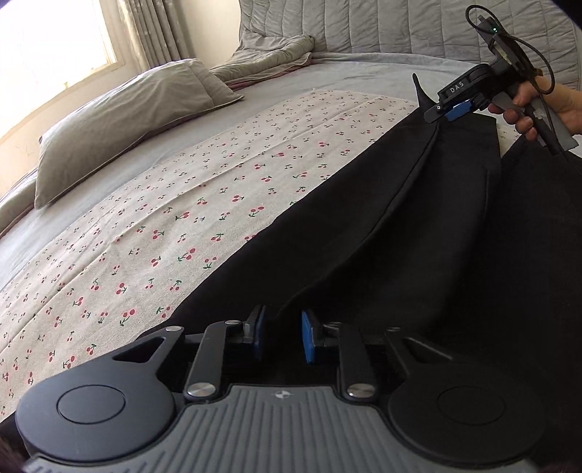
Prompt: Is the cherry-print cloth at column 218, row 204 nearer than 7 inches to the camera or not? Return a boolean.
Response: False

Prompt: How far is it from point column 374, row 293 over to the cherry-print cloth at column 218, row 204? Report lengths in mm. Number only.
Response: 202

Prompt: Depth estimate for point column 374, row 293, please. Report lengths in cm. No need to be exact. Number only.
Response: 16

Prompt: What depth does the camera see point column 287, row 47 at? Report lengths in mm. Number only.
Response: 992

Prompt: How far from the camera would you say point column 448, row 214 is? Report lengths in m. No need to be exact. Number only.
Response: 0.20

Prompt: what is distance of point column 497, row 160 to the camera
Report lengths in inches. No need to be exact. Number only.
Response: 10

